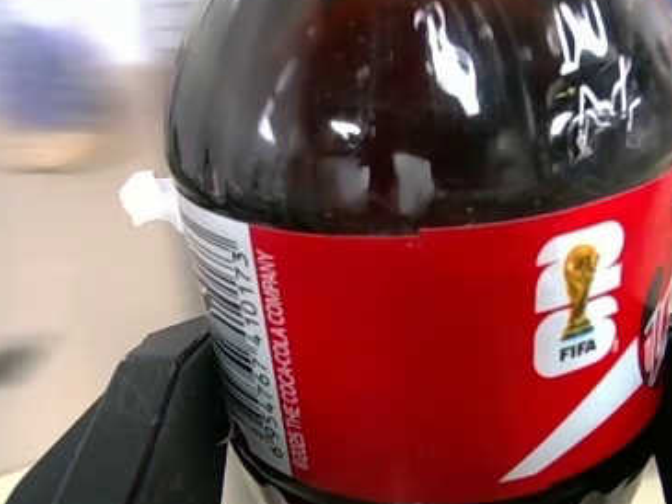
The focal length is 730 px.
[INFO] farther item, pixel column 231, row 387 vs pixel column 374, row 219: Pixel column 231, row 387.
[INFO] camera-to-pixel column 278, row 425 distance: 2.9 inches.
[INFO] estimated depth of pixel column 639, row 56: 2.7 inches.
[INFO] straight-line distance pixel column 372, row 411 to pixel column 231, row 387: 0.8 inches.
